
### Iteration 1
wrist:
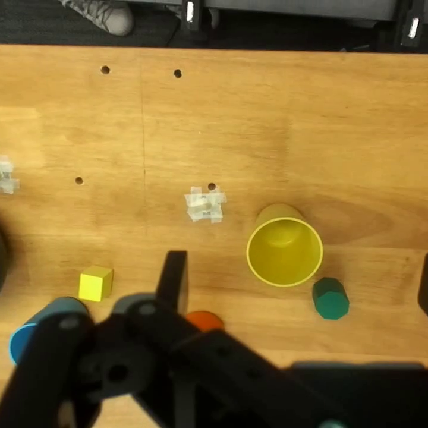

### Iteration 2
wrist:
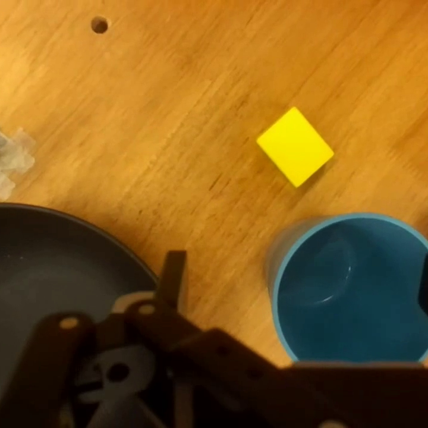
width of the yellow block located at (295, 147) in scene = 0.035m.
